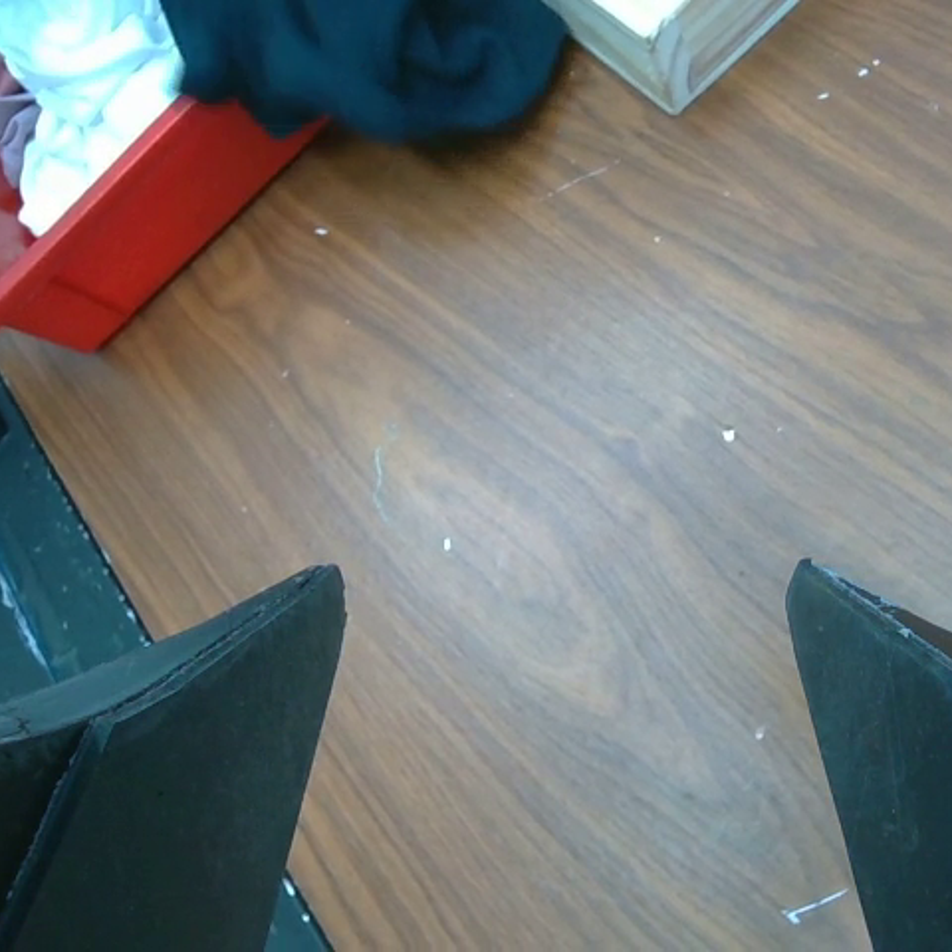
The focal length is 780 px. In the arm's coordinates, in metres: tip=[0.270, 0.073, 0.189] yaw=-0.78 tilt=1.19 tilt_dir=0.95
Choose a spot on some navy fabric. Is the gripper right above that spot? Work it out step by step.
Navy fabric: at (407, 70)
Where the gripper would land: (737, 652)
Offset right in the picture ≈ -0.130 m
Offset up in the picture ≈ 0.276 m
Picture right, in the arm's axes = (cos(yaw), sin(yaw)) = (cos(-0.78), sin(-0.78)) = (0.711, -0.703)
Picture up, in the arm's axes = (-sin(yaw), cos(yaw)) = (0.703, 0.711)
Move = offset right × picture right + offset up × picture up = -0.130 × (0.711, -0.703) + 0.276 × (0.703, 0.711) = (0.102, 0.288) m
New position = tip + move = (0.270, 0.073) + (0.102, 0.288) = (0.372, 0.361) m
Length of the move = √(0.102² + 0.288²) = 0.306 m
Lined up (within 0.02 m)? 0.306 ≥ 0.02, so no
